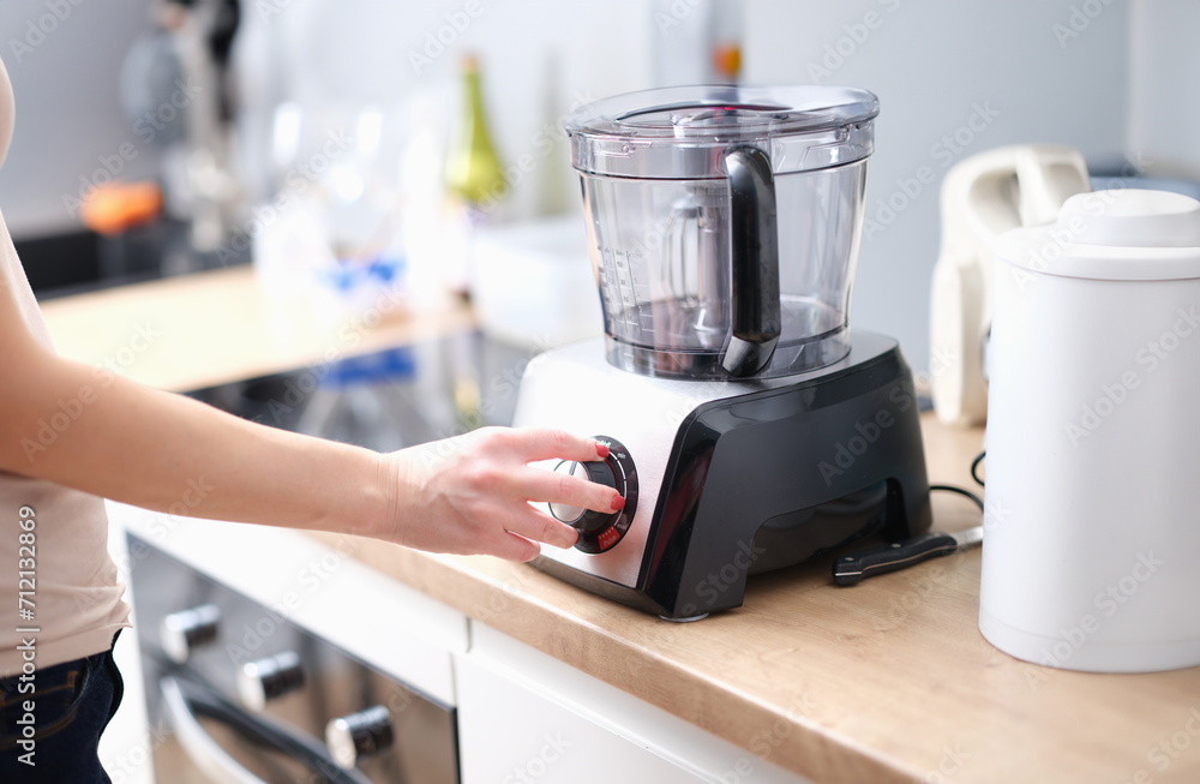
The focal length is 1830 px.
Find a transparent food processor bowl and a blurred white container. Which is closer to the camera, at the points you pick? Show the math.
Transparent food processor bowl: pixel (705, 220), depth ~ 123.5 cm
Blurred white container: pixel (537, 283), depth ~ 188.2 cm
Compare the depths: 123.5 < 188.2
Answer: transparent food processor bowl
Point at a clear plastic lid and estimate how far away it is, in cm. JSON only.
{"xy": [720, 126], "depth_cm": 120.6}
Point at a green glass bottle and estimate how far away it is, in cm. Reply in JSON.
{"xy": [474, 149], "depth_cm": 218.8}
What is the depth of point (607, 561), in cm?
119.5
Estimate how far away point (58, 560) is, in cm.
114.2
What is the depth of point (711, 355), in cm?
122.2
